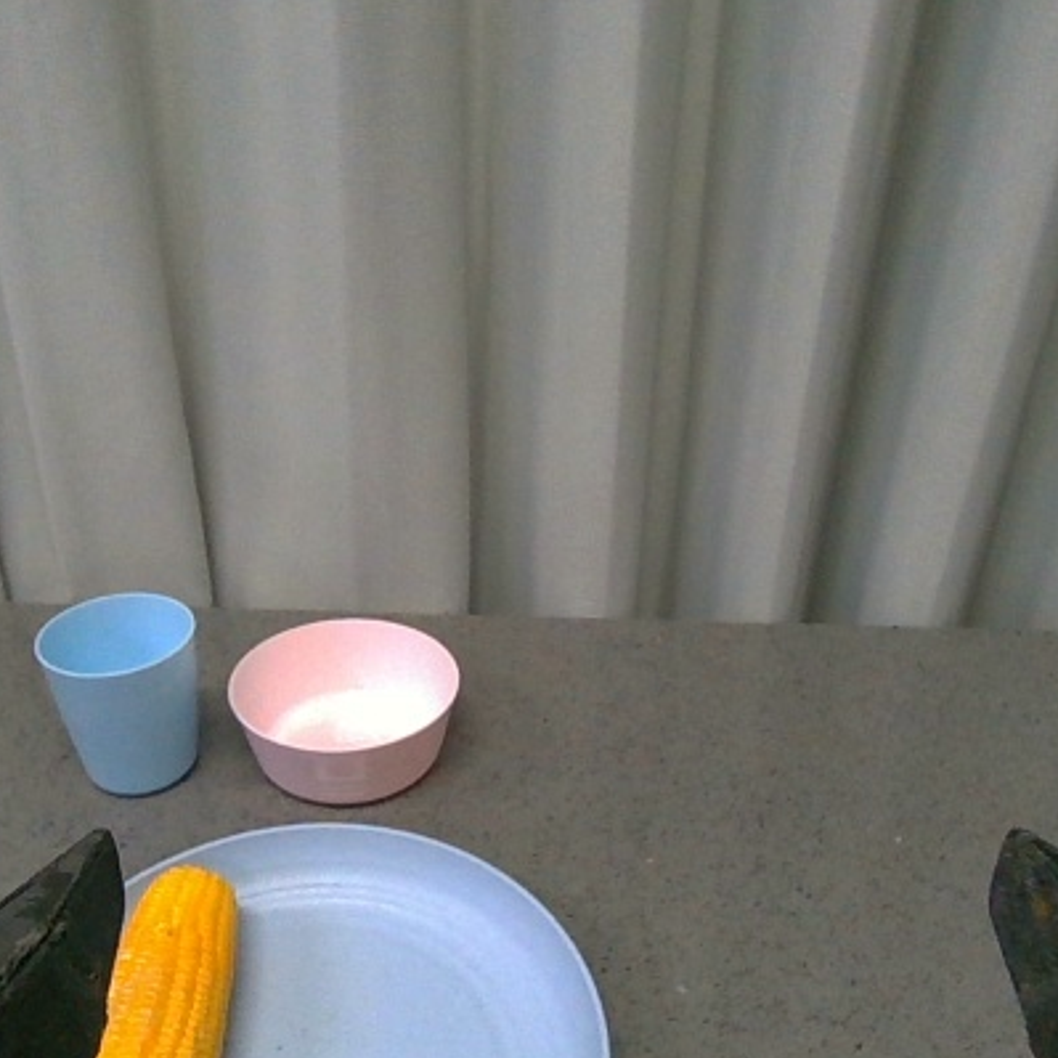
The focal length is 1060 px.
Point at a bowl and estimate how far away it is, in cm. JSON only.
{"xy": [338, 701], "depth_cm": 59.5}
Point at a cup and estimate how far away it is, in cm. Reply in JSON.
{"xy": [139, 698], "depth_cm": 50.0}
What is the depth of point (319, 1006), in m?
0.419
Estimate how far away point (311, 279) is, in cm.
58.7
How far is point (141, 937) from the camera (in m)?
0.394
